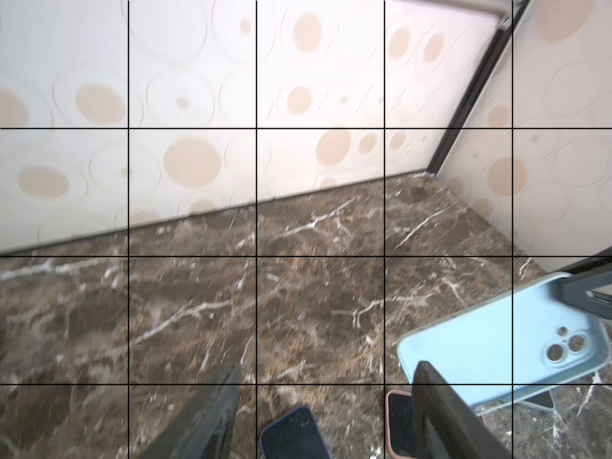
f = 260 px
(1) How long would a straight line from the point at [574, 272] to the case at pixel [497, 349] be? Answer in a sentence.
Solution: The case at pixel [497, 349] lies at a distance from the point at [574, 272] of about 3.2 inches.
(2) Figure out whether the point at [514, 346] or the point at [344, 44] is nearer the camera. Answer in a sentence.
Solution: In the depth comparison of the point at [344, 44] and the point at [514, 346], the closer one is the point at [514, 346].
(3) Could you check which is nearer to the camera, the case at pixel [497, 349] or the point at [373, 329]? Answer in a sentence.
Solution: The nearer to the camera, of the case at pixel [497, 349] and the point at [373, 329], is the case at pixel [497, 349].
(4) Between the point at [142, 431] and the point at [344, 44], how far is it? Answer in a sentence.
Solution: The vector from the point at [344, 44] to the point at [142, 431] has a length of 26.0 inches.
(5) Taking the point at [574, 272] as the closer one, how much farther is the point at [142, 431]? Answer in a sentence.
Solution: With the point at [574, 272] set to zero depth, the point at [142, 431] sits at 5.7 inches.
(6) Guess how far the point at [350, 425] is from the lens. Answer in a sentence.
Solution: Seen from the camera, the point at [350, 425] lies at a depth of 13.7 inches.
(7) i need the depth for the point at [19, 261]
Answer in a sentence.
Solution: From the lens, the point at [19, 261] is about 18.2 inches away.
